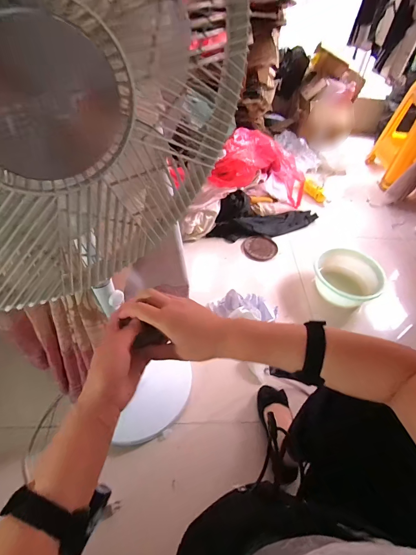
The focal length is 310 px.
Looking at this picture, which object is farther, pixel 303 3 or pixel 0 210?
pixel 303 3

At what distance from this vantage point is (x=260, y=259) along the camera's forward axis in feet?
4.23

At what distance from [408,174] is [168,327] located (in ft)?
5.42

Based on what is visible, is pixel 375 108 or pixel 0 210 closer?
pixel 0 210

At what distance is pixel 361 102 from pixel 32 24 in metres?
1.94

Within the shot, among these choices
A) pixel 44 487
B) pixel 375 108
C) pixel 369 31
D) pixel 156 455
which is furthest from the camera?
pixel 375 108

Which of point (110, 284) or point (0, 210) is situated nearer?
point (0, 210)

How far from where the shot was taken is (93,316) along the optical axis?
58.6 centimetres

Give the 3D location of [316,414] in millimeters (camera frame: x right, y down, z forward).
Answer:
(209, 263, 585)

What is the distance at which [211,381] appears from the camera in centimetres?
89.4

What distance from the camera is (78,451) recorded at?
330 millimetres

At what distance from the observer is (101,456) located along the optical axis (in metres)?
0.34

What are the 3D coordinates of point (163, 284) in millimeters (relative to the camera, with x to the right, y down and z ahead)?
(-140, 23, 978)

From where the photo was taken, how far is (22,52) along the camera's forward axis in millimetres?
178

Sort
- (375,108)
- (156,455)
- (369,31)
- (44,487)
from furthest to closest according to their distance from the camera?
1. (375,108)
2. (369,31)
3. (156,455)
4. (44,487)

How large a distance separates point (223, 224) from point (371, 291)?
2.098ft

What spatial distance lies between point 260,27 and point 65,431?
169.3cm

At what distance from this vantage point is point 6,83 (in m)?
0.18

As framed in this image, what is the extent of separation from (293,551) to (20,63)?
1.613 ft

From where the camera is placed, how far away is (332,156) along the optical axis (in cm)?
184.3

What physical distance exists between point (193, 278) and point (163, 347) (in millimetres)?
837

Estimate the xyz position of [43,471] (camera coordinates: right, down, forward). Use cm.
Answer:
(-16.6, 19.6, 31.6)

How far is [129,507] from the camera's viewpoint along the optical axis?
70.5cm
